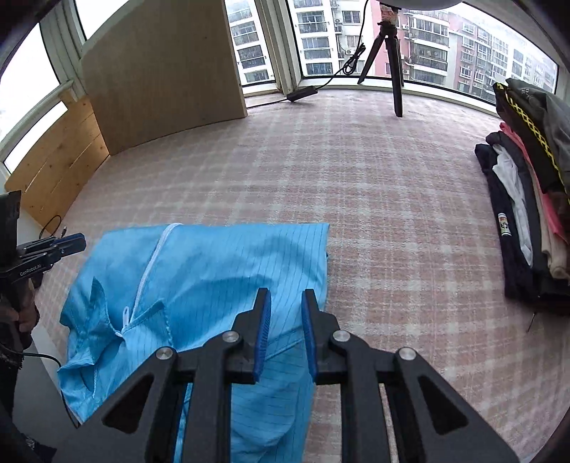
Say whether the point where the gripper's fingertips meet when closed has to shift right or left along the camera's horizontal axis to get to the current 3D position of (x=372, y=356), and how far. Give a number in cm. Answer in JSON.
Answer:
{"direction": "right", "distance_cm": 3.0}

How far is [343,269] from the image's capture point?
190 millimetres

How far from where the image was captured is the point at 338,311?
170 mm

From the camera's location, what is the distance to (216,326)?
0.141 meters

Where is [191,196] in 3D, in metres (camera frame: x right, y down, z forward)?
(-0.134, -0.059, 0.295)

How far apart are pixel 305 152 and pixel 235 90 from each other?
216mm

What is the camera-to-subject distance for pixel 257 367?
69 mm

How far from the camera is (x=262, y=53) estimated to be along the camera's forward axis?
1.272 ft

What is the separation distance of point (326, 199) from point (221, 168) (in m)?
0.174

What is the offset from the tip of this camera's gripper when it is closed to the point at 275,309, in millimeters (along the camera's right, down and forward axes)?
(-7, 8, 2)

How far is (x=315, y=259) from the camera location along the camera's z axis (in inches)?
5.95

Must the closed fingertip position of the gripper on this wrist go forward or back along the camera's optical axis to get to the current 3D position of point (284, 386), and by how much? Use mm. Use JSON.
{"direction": "back", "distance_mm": 24}

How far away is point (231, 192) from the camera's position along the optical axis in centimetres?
28.0

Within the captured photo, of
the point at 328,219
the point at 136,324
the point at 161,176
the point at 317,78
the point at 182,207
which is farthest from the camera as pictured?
the point at 317,78

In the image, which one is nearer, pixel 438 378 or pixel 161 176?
pixel 438 378

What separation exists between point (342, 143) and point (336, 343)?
0.294 m

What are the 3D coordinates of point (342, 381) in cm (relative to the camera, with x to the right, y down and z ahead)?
(2.1, 5.2, 6.5)

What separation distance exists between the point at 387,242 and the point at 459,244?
8.4 cm

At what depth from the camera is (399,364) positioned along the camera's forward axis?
6.0cm

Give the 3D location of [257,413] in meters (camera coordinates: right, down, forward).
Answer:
(-0.016, 0.105, 0.099)

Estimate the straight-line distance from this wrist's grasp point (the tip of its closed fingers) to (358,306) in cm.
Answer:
7.4

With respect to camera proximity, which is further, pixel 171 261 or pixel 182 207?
pixel 182 207

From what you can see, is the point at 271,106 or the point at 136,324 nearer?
the point at 136,324

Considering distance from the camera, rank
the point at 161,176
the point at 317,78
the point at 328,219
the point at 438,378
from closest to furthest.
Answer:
the point at 438,378 < the point at 328,219 < the point at 161,176 < the point at 317,78

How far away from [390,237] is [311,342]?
0.154 m

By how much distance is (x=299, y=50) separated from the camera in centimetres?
37.1

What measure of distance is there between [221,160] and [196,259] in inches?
8.59
